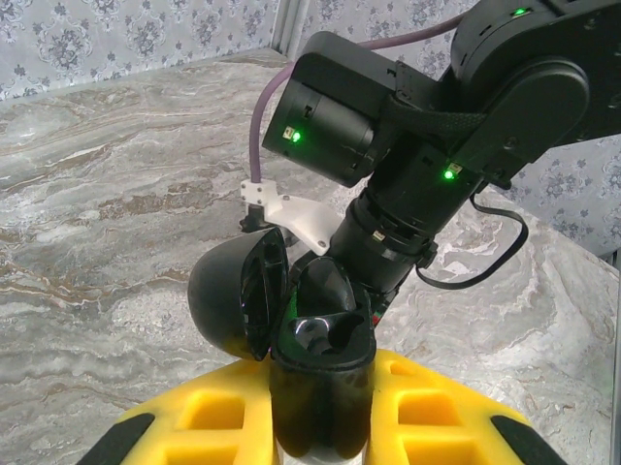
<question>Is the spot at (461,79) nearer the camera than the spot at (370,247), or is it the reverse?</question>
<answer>the spot at (461,79)</answer>
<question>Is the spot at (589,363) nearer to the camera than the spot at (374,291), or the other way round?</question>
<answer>the spot at (374,291)</answer>
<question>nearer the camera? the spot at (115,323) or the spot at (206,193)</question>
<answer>the spot at (115,323)</answer>
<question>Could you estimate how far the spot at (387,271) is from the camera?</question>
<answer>24.6 centimetres</answer>
